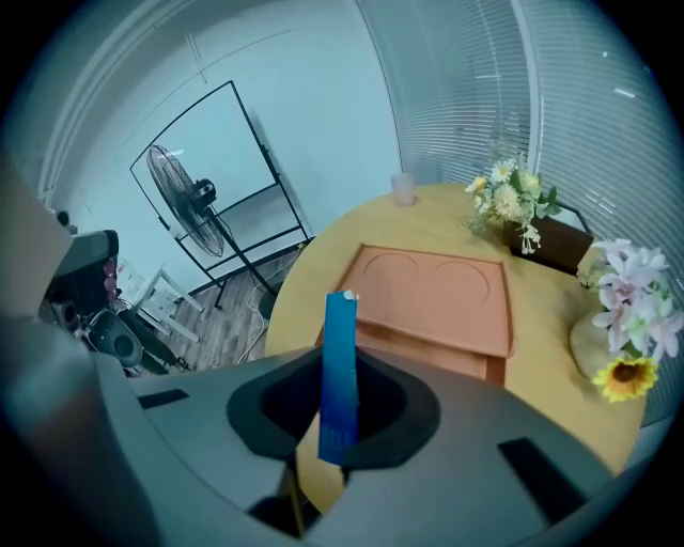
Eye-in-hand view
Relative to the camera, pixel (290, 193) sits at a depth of 1.62 m.
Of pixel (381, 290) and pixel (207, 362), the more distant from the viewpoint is pixel (207, 362).
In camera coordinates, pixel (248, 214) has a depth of 1.65 m.
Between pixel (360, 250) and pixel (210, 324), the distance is 2.12 m.
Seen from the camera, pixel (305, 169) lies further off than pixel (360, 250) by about 1.18 m.
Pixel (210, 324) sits 1.55 m from the camera.
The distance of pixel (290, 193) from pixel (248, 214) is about 0.54 m.
